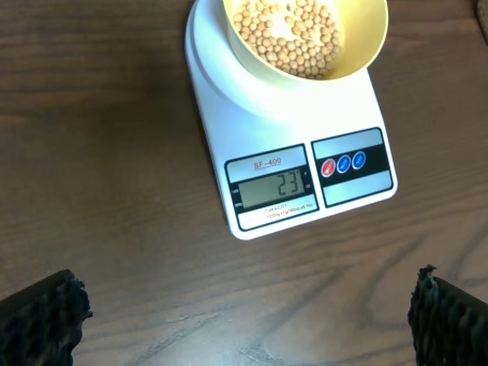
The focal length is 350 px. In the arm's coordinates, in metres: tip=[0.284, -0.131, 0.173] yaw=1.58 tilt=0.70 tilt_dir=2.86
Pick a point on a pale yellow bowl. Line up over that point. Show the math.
Pale yellow bowl: pixel (305, 25)
Spot straight below the gripper: (195, 266)
Gap right in the image ~ 0.075 m
Gap up in the image ~ 0.186 m
Image right, in the arm's axes = (cos(yaw), sin(yaw)) = (cos(1.58), sin(1.58)) = (-0.009, 1.000)
Image up, in the arm's axes = (-sin(yaw), cos(yaw)) = (-1.000, -0.009)
Move = gap right * image right + gap up * image up = 0.075 * (-0.009, 1.000) + 0.186 * (-1.000, -0.009) = (-0.187, 0.073) m
Target = tip + move = (0.284, -0.131) + (-0.187, 0.073) = (0.097, -0.058) m
Distance to move = sqrt((-0.187)**2 + 0.073**2) = 0.201 m
Lined up before the move (within 0.02 m)? 0.201 >= 0.02, so no
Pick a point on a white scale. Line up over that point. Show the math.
White scale: pixel (302, 184)
Spot straight below the gripper: (195, 266)
Gap right in the image ~ 0.081 m
Gap up in the image ~ 0.064 m
Image right, in the arm's axes = (cos(yaw), sin(yaw)) = (cos(1.58), sin(1.58)) = (-0.009, 1.000)
Image up, in the arm's axes = (-sin(yaw), cos(yaw)) = (-1.000, -0.009)
Move = gap right * image right + gap up * image up = 0.081 * (-0.009, 1.000) + 0.064 * (-1.000, -0.009) = (-0.065, 0.080) m
Target = tip + move = (0.284, -0.131) + (-0.065, 0.080) = (0.219, -0.051) m
Distance to move = sqrt((-0.065)**2 + 0.080**2) = 0.103 m
Lined up before the move (within 0.02 m)? 0.103 >= 0.02, so no
